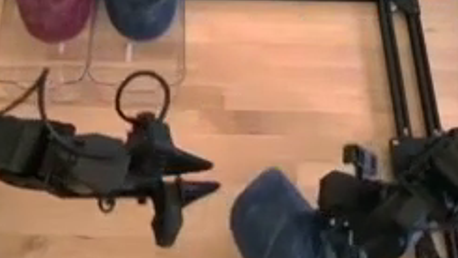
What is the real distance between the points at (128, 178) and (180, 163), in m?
0.09
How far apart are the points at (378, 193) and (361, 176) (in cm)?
6.9
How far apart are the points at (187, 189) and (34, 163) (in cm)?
18.5
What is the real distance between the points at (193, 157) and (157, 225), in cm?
12.5
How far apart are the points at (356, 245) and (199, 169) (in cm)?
23.0
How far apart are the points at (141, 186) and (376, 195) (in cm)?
31.0
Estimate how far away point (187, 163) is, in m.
0.78
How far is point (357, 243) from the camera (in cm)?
79.5
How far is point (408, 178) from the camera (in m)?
0.71
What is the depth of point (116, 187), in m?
0.71
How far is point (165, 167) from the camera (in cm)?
77.8
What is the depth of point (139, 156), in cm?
68.9
